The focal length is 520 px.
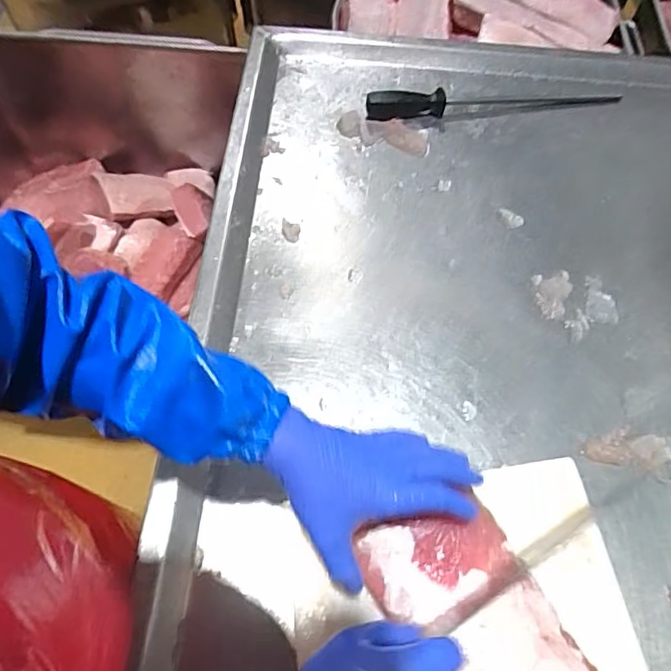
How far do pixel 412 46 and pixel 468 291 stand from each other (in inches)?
17.24

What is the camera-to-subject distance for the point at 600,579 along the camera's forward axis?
479mm

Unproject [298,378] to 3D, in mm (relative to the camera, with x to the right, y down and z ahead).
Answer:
(-41, 48, 586)

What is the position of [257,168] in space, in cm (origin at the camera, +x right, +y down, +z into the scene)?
(-11.1, -23.7, 73.6)

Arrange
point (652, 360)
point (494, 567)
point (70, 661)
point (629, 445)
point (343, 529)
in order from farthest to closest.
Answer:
point (652, 360) → point (629, 445) → point (494, 567) → point (343, 529) → point (70, 661)

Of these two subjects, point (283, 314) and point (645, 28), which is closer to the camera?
point (283, 314)

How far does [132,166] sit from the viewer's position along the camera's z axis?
1398 millimetres

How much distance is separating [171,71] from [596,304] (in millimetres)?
979

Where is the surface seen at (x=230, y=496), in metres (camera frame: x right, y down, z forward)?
(-0.107, 0.164, 0.528)

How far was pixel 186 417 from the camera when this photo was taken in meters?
0.356

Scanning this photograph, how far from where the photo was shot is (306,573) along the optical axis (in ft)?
1.575

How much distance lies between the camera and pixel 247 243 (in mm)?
666

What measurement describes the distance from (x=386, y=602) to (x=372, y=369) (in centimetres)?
24.8

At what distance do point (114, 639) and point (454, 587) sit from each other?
270 millimetres

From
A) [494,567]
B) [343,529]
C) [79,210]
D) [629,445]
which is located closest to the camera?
[343,529]

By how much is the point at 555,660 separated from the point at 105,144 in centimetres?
142.2

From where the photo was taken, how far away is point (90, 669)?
0.331m

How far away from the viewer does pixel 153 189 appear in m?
1.254

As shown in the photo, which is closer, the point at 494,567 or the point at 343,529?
the point at 343,529

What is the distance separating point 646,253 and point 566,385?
23.7 centimetres

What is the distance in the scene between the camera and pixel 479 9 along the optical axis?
108.2 cm

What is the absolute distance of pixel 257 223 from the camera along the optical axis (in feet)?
2.294

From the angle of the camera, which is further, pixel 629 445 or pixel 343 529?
pixel 629 445
